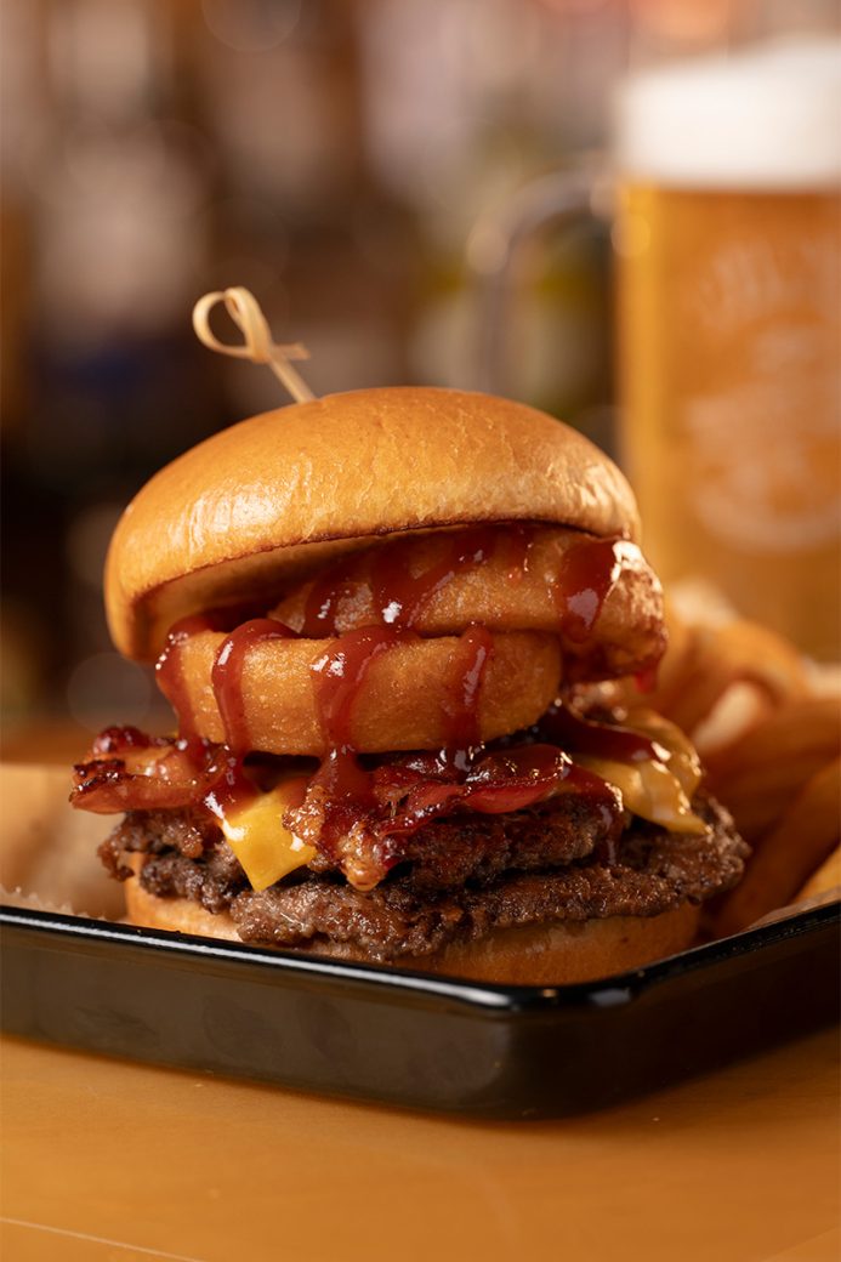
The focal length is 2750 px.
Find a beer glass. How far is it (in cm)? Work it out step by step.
Position in the image: (728, 323)
Edges: (709, 61), (754, 617)
Span in the image = √((754 - 709)² + (617 - 61)²) = 558 px
Real span ≈ 16.2 cm
Depth = focal length × real span / span in the image = 2750 × 16.2 / 558 = 79.8 cm
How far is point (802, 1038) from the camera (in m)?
0.508
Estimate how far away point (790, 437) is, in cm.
80.3
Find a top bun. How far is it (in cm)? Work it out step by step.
Position in the image: (344, 496)
Edges: (109, 553), (586, 439)
Span in the image = √((586 - 109)² + (553 - 439)²) = 490 px
Real span ≈ 9.2 cm
Depth = focal length × real span / span in the image = 2750 × 9.2 / 490 = 51.6 cm
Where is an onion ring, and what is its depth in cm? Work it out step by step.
Position in the image: (382, 695)
Edges: (186, 699), (557, 684)
Span in the image = √((557 - 186)² + (699 - 684)²) = 371 px
Real span ≈ 6.9 cm
Depth = focal length × real span / span in the image = 2750 × 6.9 / 371 = 51.1 cm
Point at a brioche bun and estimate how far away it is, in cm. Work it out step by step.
Position in the image: (478, 955)
Edges: (130, 920), (681, 950)
Span in the image = √((681 - 130)² + (950 - 920)²) = 552 px
Real span ≈ 10.2 cm
Depth = focal length × real span / span in the image = 2750 × 10.2 / 552 = 50.8 cm
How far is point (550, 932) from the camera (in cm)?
50.5
